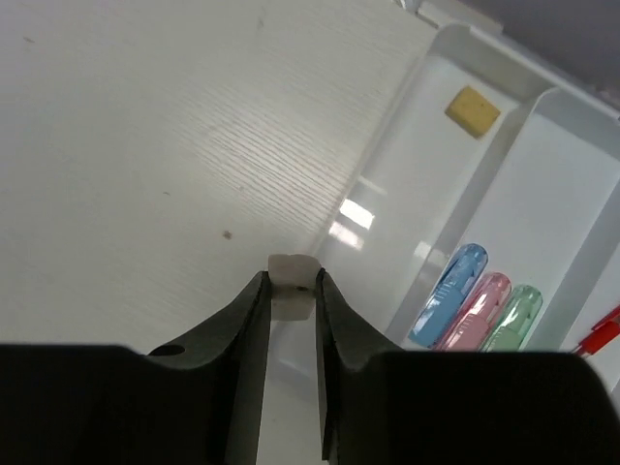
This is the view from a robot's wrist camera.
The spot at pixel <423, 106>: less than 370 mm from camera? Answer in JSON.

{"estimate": true}

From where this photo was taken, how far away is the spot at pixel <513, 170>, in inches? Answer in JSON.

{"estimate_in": 11.3}

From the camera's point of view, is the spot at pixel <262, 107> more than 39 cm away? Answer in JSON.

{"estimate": false}

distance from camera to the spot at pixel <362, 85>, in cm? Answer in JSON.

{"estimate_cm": 28.6}

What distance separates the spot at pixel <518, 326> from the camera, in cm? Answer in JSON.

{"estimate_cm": 28.2}

